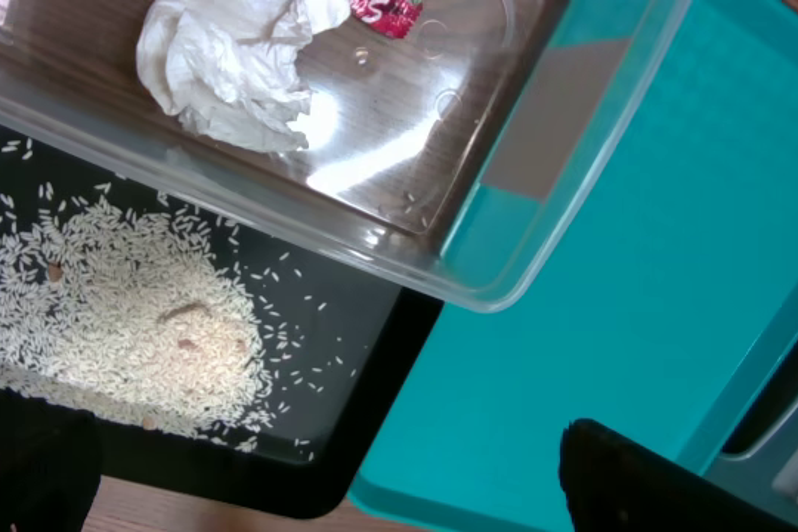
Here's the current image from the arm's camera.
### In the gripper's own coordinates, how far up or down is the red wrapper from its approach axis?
7.7 cm up

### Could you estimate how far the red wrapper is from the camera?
25.7 cm

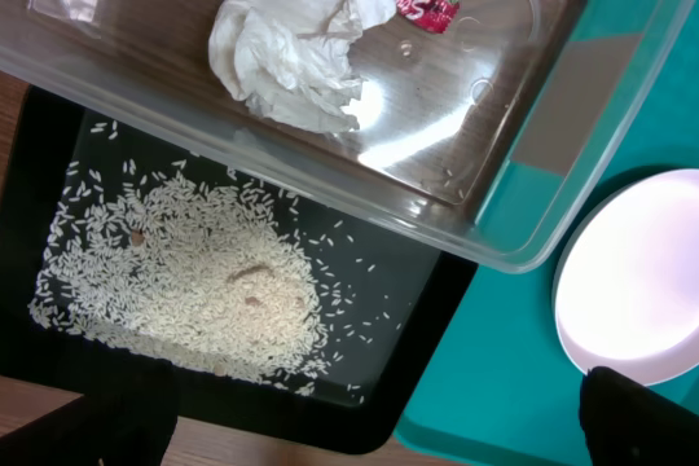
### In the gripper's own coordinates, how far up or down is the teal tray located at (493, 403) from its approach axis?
22.0 cm down

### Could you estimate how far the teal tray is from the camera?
36.5 cm

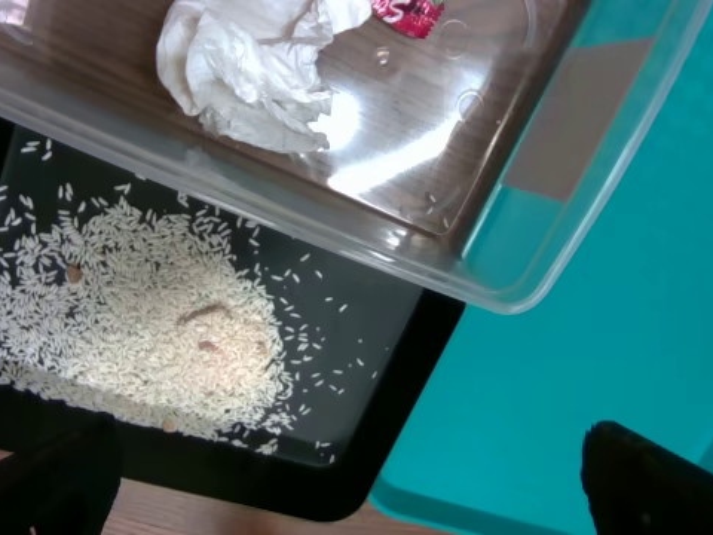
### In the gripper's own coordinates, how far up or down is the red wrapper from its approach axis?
7.8 cm up

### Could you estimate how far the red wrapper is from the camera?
25.7 cm

